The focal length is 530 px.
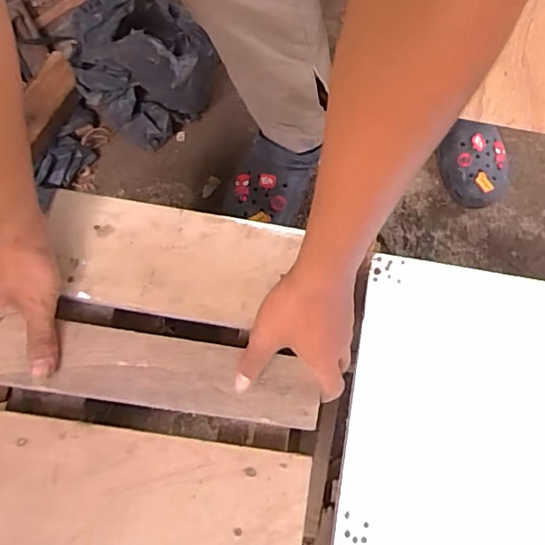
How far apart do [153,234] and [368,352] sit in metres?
0.234

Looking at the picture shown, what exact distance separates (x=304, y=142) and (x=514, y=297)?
353 millimetres

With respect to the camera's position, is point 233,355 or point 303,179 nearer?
point 233,355

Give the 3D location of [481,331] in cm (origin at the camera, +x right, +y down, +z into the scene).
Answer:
(22.0, 6.0, 54.5)

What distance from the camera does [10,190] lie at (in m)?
0.400

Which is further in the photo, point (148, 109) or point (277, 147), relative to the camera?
point (148, 109)

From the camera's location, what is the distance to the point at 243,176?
75.7 cm

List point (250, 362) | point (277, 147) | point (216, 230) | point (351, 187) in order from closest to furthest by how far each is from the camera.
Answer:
point (351, 187), point (250, 362), point (216, 230), point (277, 147)

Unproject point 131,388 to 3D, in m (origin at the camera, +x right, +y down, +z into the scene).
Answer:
(-0.113, 0.092, 0.470)

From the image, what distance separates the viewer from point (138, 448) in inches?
17.79

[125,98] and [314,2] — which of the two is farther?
[125,98]

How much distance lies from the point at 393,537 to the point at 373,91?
39.9 centimetres

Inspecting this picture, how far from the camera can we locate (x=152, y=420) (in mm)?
708

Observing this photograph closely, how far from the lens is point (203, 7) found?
0.507m

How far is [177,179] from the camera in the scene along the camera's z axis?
81.7 cm

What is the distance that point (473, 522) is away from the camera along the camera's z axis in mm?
490

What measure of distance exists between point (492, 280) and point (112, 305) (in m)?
0.384

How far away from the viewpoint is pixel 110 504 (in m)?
0.441

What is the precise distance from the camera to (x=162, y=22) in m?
0.903

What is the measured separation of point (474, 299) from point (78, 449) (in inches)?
15.35

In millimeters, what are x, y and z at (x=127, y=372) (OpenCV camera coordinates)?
(-117, 79, 473)

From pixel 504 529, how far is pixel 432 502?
0.226 feet

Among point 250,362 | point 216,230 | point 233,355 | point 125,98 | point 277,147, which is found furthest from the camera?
point 125,98
